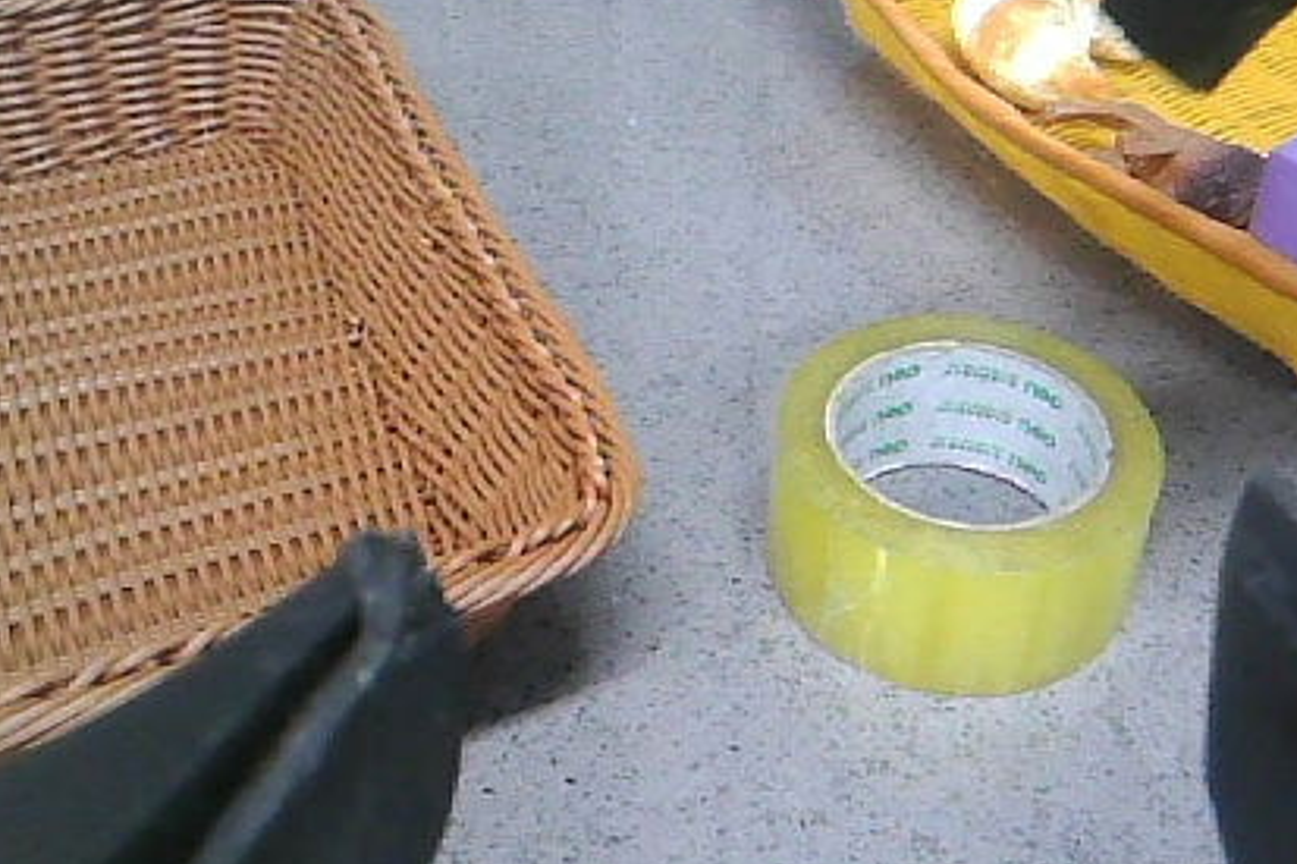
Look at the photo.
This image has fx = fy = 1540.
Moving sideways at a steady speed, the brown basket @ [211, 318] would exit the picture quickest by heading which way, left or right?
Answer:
left
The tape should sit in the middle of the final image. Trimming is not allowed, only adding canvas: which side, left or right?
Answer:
right
